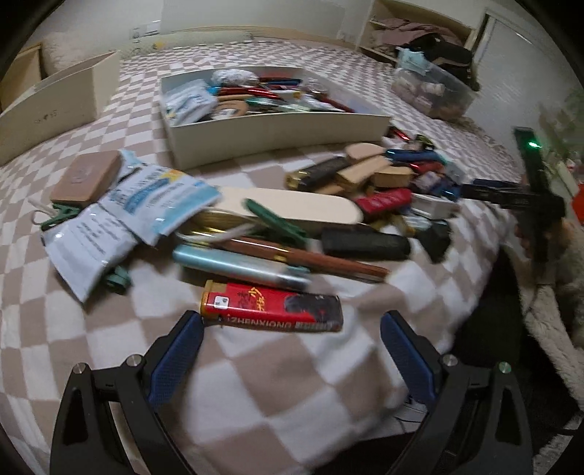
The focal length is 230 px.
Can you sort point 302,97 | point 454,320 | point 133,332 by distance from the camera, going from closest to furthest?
point 133,332, point 454,320, point 302,97

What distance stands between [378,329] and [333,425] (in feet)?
0.216

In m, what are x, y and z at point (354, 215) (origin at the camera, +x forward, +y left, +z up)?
(0.172, -0.051, 0.028)

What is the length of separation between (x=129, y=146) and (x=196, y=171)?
12.2 centimetres

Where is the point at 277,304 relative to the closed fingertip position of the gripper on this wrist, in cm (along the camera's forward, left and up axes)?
(-1.2, 0.7, 0.6)

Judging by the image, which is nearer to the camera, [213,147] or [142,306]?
[142,306]

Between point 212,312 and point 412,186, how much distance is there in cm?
23.6

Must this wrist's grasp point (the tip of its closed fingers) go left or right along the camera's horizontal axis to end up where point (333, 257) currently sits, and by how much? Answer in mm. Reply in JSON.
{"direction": "right", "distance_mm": 29}

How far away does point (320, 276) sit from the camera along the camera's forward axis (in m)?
0.147

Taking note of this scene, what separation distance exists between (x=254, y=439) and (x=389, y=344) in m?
0.082

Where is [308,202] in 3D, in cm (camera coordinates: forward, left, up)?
(17.0, -1.4, 3.7)

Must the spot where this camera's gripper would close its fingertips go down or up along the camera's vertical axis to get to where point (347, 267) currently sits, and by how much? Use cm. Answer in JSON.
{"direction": "up", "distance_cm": 2.4}

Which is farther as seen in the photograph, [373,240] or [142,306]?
[373,240]

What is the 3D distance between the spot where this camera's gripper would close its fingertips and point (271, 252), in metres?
0.037

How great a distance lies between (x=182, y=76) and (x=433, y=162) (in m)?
0.452

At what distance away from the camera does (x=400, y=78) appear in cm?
56.9

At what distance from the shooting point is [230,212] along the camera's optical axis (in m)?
0.149

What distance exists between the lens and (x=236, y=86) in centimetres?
31.3

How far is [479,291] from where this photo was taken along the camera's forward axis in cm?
18.1

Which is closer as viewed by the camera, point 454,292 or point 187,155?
point 454,292

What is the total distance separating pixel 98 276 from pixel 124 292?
0.066 feet

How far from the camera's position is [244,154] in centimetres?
22.0

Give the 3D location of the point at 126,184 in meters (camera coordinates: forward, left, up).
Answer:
(0.141, 0.133, 0.054)

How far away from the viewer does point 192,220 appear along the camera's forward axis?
0.143 m

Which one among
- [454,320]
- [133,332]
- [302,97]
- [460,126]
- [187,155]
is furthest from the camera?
[460,126]

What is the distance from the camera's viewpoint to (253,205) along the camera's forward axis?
0.140m

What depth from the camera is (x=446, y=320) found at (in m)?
0.144
